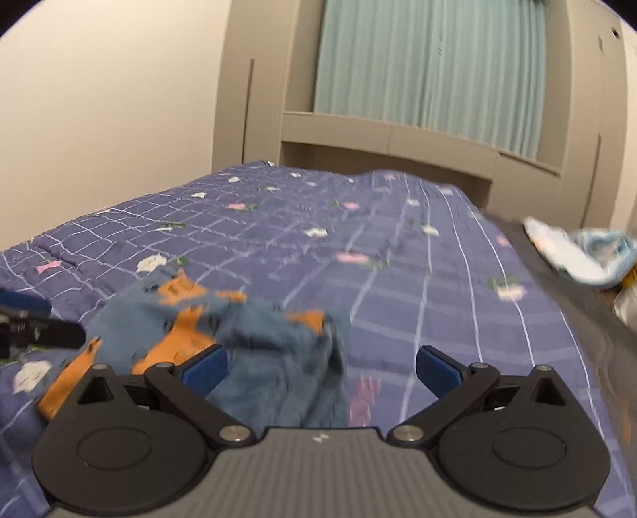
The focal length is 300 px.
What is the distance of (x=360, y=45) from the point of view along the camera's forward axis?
1.71 meters

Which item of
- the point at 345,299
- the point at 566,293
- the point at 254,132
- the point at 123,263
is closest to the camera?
the point at 345,299

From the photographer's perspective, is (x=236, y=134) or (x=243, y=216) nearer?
(x=243, y=216)

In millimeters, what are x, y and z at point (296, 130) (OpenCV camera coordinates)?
(-162, -926, 1695)

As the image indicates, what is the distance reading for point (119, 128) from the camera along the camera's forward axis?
43.81 inches

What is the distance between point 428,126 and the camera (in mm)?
1822

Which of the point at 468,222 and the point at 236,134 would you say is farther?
the point at 236,134

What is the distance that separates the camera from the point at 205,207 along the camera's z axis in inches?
24.25

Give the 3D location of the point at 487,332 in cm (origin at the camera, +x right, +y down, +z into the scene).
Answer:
(18.2, 6.0, 28.6)

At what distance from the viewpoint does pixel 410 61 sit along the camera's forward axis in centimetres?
166.0

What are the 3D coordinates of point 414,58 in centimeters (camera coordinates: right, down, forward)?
(67.1, -159.0, 163.8)

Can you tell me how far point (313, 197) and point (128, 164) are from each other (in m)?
1.18

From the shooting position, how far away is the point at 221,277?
35.0 cm

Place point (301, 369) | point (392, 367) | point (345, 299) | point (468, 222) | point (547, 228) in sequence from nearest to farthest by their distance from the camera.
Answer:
point (301, 369) → point (392, 367) → point (345, 299) → point (468, 222) → point (547, 228)

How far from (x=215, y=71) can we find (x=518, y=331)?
221.4cm

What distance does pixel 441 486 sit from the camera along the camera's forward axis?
0.04 metres

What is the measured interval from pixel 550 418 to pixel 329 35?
8.260 feet

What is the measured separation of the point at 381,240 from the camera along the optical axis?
48.9cm

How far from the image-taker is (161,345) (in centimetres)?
19.1

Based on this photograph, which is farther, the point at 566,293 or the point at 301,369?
the point at 566,293

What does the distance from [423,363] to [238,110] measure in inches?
81.52

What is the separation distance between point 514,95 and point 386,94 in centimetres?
99.0

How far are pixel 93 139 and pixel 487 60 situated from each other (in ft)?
8.28
